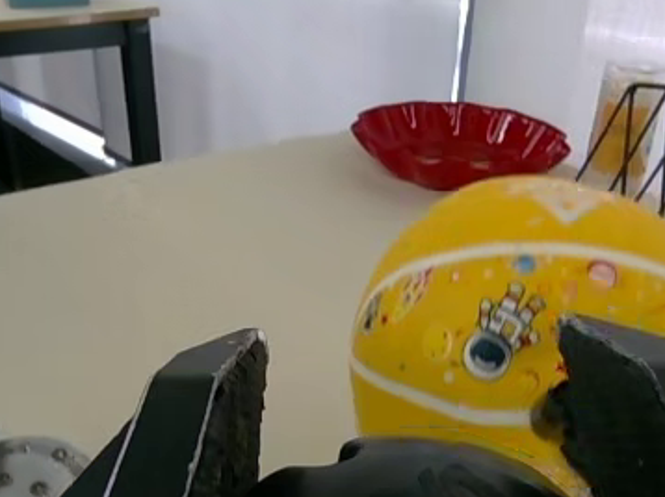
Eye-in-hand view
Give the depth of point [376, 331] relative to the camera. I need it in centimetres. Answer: 29.3 cm.
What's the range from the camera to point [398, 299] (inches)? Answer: 11.3 in.
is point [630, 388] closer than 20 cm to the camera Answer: Yes.
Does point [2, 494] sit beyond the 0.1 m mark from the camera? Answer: Yes.
